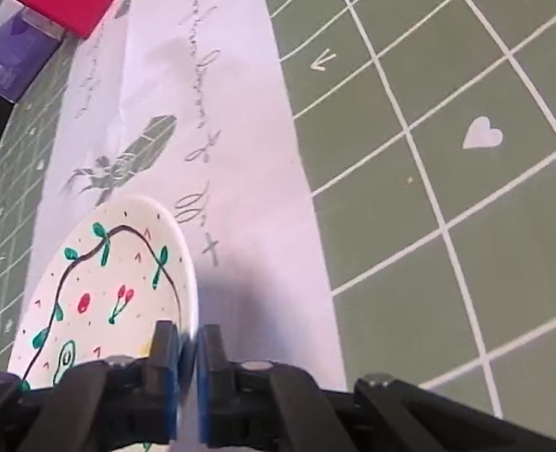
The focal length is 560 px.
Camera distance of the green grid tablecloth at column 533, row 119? 167 millimetres
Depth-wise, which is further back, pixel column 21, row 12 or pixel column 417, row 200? pixel column 21, row 12
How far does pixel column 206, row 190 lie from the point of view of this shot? 286 millimetres
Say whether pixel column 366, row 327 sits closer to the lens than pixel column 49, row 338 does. yes
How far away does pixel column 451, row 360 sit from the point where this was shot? 157 millimetres
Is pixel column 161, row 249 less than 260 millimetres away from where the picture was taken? yes
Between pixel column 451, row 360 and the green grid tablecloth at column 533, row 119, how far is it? 80 millimetres
